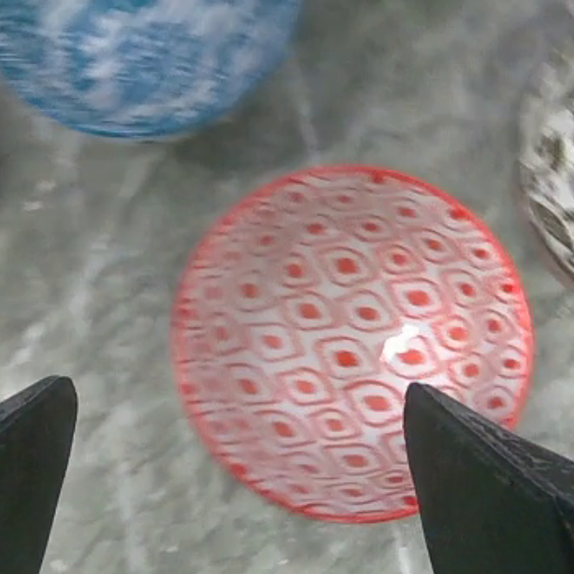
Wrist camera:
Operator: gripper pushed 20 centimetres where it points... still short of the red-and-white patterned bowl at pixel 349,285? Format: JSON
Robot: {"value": false}
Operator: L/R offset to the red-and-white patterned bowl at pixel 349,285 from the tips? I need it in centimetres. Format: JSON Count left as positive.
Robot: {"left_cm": -4.0}
